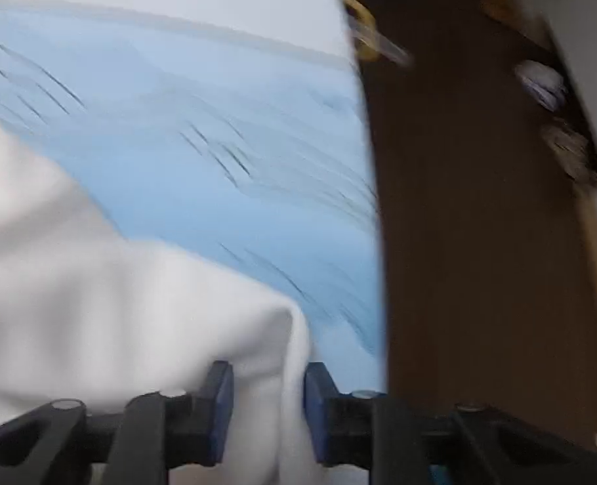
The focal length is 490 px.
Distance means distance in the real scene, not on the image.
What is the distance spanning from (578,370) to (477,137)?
0.722 m

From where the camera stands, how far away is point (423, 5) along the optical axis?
1.531m

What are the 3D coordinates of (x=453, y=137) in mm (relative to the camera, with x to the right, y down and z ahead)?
(427, -291, 1294)

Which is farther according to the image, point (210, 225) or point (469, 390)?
point (469, 390)

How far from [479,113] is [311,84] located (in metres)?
1.289

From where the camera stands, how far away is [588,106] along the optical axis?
142.6cm

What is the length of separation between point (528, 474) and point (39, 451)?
0.078 meters

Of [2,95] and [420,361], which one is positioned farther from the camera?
[420,361]

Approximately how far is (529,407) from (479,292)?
314mm

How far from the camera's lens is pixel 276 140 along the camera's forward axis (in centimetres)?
25.1

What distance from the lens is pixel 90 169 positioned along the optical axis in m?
0.202

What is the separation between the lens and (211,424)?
9.0cm

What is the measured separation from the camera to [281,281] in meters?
0.220

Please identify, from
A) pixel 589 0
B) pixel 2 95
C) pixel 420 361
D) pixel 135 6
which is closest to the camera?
pixel 2 95

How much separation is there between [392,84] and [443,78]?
0.761 ft

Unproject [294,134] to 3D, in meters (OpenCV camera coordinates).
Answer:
(-0.002, -0.057, 0.258)

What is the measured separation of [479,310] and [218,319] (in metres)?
1.063

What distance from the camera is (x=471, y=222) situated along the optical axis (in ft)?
3.908

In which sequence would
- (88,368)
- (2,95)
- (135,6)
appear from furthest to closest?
(135,6) → (2,95) → (88,368)

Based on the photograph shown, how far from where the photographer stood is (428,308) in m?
1.035

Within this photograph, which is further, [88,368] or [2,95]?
[2,95]

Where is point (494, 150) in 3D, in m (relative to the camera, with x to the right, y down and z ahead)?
(0.578, -0.275, 1.363)

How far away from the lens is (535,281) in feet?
4.034
